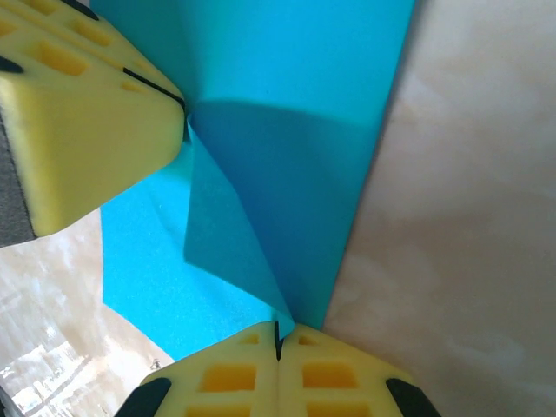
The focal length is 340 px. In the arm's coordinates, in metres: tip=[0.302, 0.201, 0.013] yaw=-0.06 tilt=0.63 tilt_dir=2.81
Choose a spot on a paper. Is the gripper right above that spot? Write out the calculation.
Paper: at (284, 82)
Spot straight below the gripper: (287, 334)
Error right in the image ≈ 0.001 m
Error up in the image ≈ 0.066 m
Image right, in the arm's axes = (cos(yaw), sin(yaw)) = (cos(-0.06), sin(-0.06)) = (0.998, -0.060)
Image up, in the arm's axes = (-sin(yaw), cos(yaw)) = (0.060, 0.998)
Move = error right × image right + error up × image up = 0.001 × (0.998, -0.060) + 0.066 × (0.060, 0.998) = (0.005, 0.066) m
New position = tip + move = (0.302, 0.201) + (0.005, 0.066) = (0.307, 0.267) m
Length of the move = √(0.005² + 0.066²) = 0.066 m
Lined up (within 0.02 m)? 0.066 ≥ 0.02, so no
